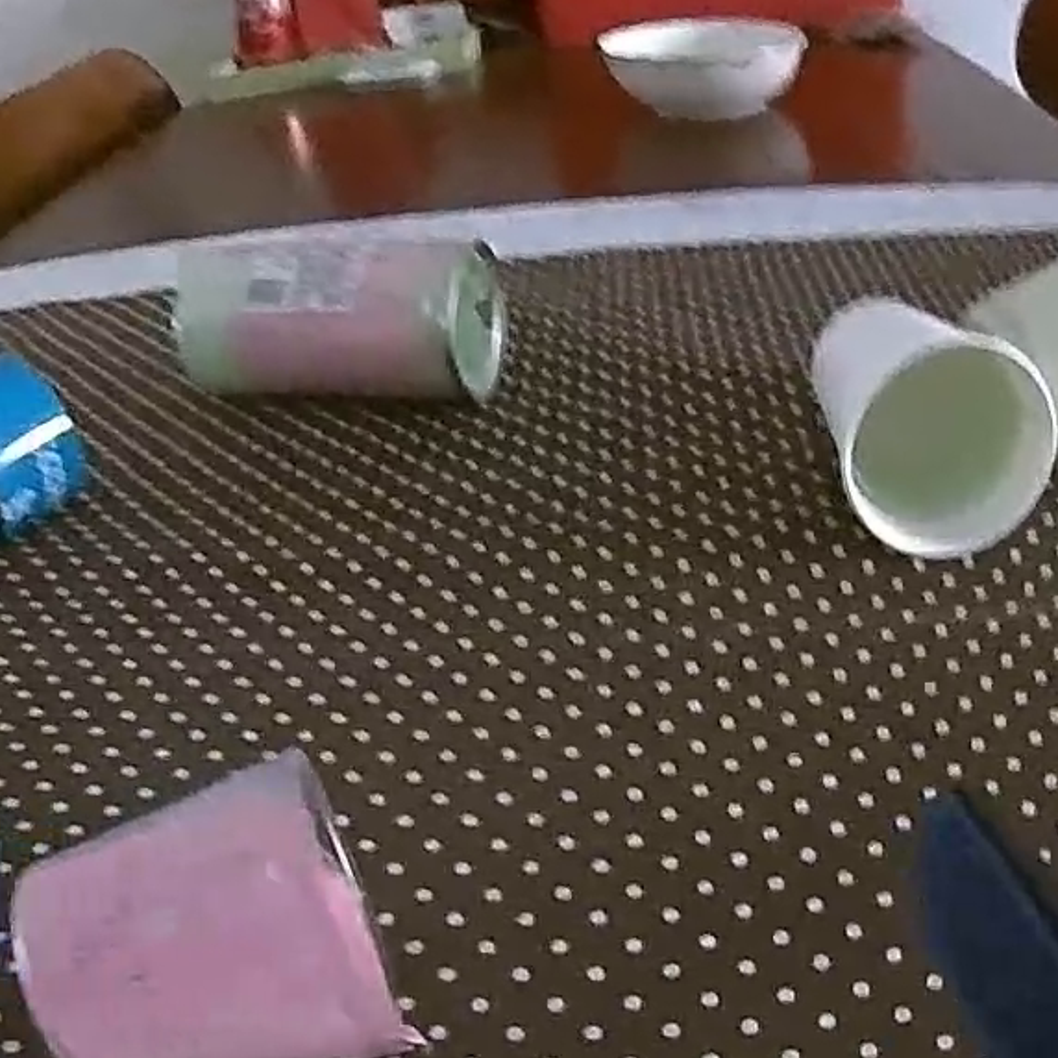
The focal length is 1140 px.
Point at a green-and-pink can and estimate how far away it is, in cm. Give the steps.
Pixel: (344, 320)
Endpoints: (172, 320), (507, 320)
Size in pixels = 507 - 172 = 335 px
Real size ≈ 15.0 cm
Depth = focal length × real size / size in pixels = 1140 × 15.0 / 335 = 51.0 cm
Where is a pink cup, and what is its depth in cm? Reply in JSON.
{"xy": [215, 949], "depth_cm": 20.6}
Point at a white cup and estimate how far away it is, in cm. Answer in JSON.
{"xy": [955, 441], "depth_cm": 36.0}
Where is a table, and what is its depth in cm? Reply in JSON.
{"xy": [631, 672], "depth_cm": 33.9}
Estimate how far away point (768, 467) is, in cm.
42.2
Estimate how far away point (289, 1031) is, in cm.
20.6
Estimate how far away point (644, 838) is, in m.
0.281
